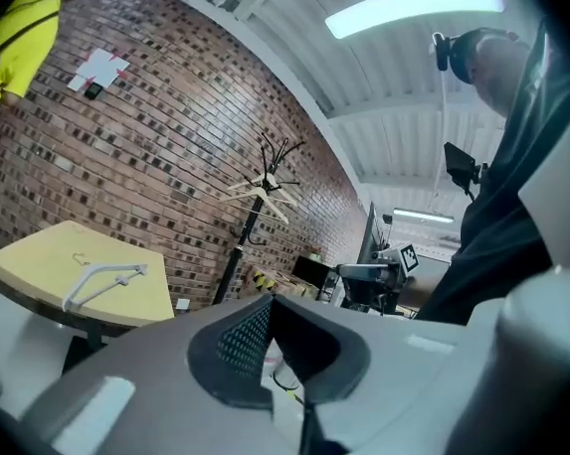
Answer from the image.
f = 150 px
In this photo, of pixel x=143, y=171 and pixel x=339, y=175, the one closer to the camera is pixel x=143, y=171.
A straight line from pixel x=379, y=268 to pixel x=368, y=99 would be 2.05 m long.
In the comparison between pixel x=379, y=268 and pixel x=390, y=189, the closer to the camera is pixel x=379, y=268.
